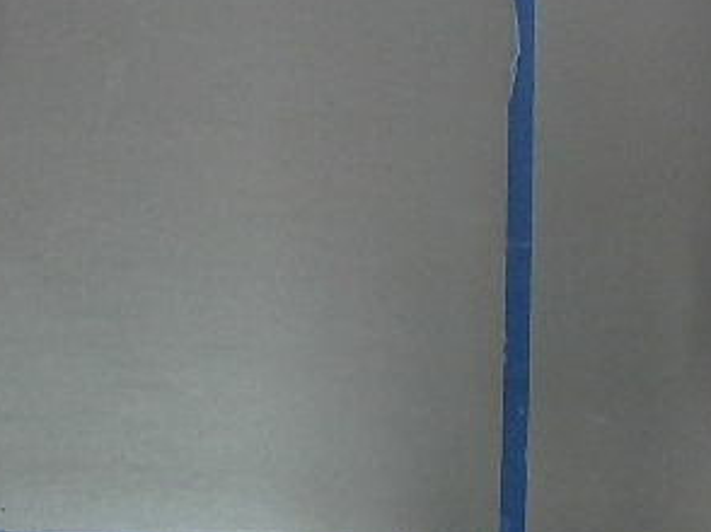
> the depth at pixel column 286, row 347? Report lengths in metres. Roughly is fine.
~0.44 metres
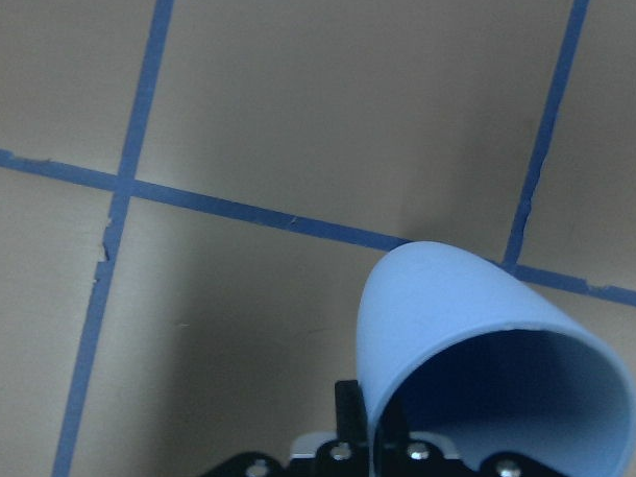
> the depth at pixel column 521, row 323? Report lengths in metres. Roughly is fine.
~0.13 metres
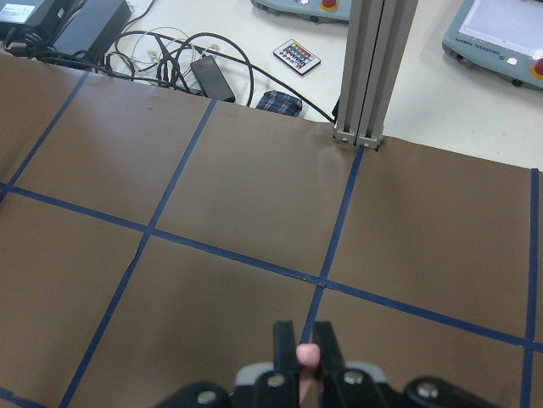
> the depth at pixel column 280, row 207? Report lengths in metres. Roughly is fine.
~0.54 metres
